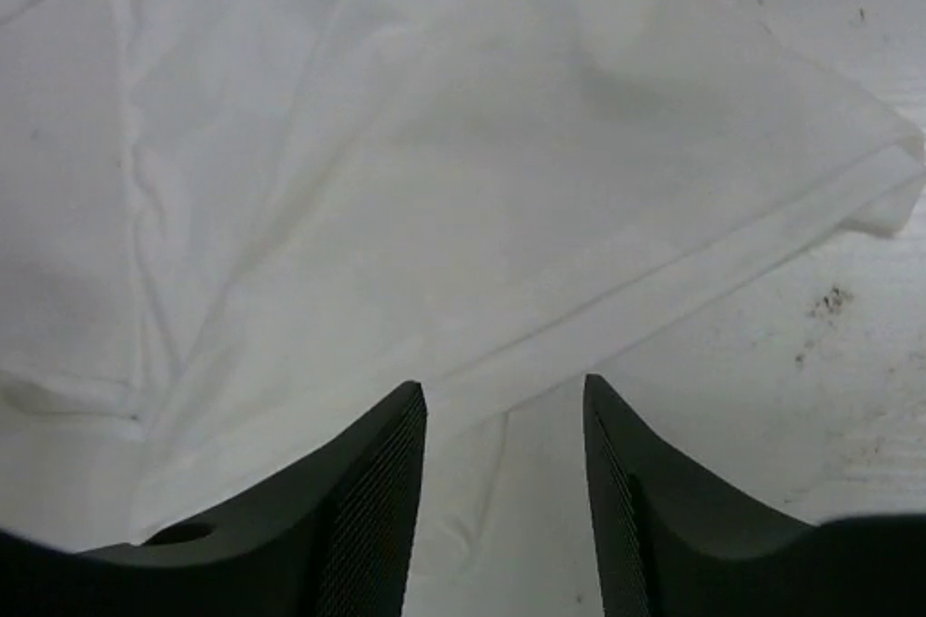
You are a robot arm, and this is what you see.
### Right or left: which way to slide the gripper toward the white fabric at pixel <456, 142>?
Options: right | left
left

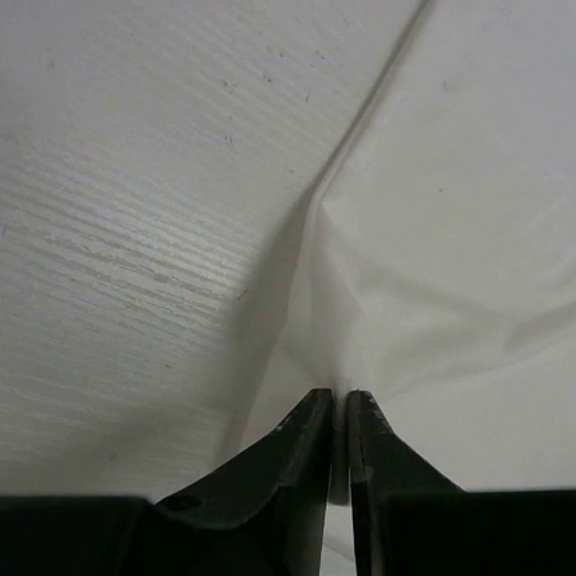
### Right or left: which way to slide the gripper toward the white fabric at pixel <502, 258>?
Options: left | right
right

